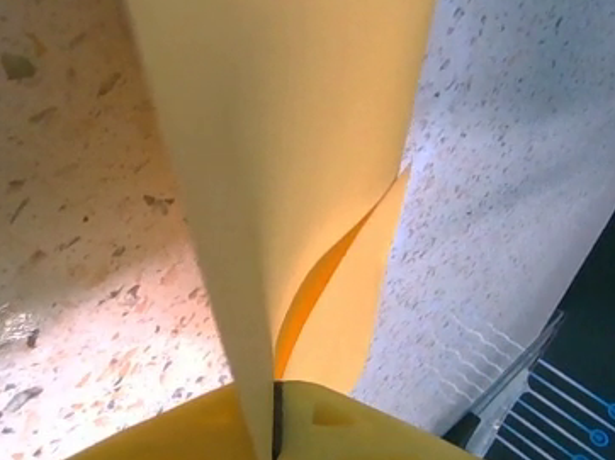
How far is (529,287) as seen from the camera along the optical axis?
43.4 cm

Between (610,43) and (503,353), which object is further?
(503,353)

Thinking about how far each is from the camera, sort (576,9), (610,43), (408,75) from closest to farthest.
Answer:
(408,75) < (576,9) < (610,43)

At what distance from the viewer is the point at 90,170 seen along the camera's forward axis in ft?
0.28

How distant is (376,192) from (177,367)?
56 mm

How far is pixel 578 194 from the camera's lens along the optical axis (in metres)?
0.39

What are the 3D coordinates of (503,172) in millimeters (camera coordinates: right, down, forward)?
(69, -21, 238)

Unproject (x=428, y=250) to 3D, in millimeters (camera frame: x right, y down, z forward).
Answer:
(39, 6, 218)

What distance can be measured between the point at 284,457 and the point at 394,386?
0.22 meters

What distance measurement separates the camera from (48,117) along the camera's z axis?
0.243ft

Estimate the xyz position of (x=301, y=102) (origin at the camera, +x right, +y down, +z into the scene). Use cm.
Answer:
(-0.1, -2.0, 10.2)

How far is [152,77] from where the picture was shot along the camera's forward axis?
7.8 centimetres

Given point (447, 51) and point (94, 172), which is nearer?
point (94, 172)

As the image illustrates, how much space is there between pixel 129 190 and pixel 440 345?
0.24 meters

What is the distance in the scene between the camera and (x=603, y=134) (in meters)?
0.35

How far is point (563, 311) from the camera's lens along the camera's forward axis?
67.2 centimetres

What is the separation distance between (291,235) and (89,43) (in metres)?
0.06

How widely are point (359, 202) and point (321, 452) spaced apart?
0.07 meters

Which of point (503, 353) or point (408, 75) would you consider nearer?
point (408, 75)

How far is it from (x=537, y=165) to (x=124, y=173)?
220 mm

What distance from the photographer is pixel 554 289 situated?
547 mm

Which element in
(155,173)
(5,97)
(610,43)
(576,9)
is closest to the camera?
(5,97)

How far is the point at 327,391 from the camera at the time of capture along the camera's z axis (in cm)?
8.6
